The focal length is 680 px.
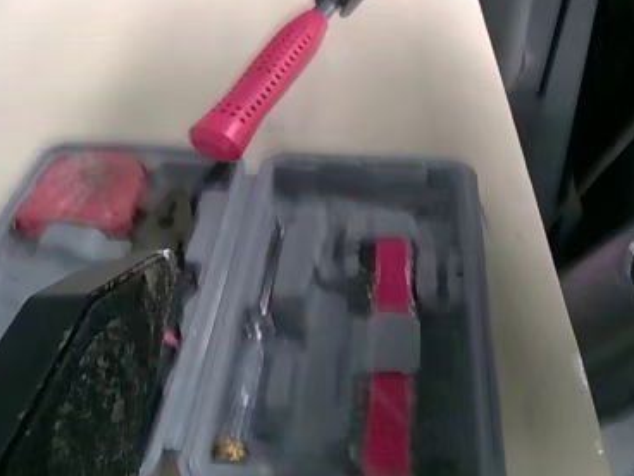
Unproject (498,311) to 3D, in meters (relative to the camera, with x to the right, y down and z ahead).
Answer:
(0.087, 0.035, 0.320)

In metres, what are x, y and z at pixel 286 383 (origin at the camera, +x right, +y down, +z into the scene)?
(-0.012, 0.061, 0.287)

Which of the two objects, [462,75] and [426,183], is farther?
[462,75]

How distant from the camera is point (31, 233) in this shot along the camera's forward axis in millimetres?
331

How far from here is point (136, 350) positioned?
0.088 meters

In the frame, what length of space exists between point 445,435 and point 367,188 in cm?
14.1

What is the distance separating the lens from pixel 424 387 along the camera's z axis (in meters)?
0.277

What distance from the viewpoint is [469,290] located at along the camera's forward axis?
0.300m

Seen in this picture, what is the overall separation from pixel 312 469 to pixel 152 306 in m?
0.187

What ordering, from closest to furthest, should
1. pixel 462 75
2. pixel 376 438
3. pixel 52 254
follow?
pixel 376 438 < pixel 52 254 < pixel 462 75

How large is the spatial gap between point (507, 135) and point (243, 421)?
0.241m

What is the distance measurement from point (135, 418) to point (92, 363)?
0.016 metres

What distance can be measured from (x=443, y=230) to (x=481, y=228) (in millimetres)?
20

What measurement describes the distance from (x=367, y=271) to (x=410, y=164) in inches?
2.85

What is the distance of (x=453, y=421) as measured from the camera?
0.891ft

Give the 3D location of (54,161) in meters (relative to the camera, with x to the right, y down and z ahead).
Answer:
(-0.142, -0.042, 0.371)

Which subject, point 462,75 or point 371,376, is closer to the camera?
point 371,376

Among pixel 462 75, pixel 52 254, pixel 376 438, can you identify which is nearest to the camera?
pixel 376 438

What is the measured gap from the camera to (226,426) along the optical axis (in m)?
0.260

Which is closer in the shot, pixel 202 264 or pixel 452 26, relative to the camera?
pixel 202 264

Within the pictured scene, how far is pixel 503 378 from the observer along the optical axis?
295 millimetres

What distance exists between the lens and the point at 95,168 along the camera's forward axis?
1.187ft

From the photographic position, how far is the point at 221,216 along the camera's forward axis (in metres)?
0.331
